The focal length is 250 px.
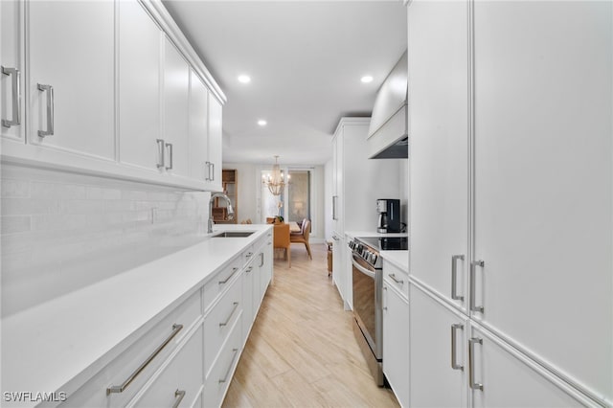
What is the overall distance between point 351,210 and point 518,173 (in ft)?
8.07

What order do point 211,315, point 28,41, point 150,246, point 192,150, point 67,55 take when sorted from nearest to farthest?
point 28,41 → point 67,55 → point 211,315 → point 150,246 → point 192,150

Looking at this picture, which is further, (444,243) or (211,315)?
(211,315)

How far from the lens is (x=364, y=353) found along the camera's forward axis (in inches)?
79.3

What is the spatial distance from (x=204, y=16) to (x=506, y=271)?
209 cm

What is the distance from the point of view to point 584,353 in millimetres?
499

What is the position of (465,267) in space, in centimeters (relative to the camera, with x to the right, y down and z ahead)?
(55, 22, 86)

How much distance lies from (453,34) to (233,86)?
223 centimetres

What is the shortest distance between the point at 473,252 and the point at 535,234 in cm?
24

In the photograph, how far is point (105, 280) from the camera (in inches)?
45.5

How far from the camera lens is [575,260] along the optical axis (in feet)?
1.69

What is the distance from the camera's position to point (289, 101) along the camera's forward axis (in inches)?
118

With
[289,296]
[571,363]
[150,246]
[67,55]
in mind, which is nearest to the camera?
[571,363]

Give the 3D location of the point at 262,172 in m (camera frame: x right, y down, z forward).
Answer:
(-1.42, -1.01, 8.10)

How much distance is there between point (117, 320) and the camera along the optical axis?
71 cm

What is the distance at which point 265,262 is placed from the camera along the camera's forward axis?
3.16 metres

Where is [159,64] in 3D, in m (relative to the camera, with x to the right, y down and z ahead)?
(-0.81, -0.77, 1.37)

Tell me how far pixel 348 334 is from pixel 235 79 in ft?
8.93

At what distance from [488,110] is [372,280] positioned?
1.35 m

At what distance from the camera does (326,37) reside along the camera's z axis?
1837mm

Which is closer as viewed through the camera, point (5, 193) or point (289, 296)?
point (5, 193)

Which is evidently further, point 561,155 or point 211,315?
point 211,315

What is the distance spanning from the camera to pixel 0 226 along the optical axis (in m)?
0.79
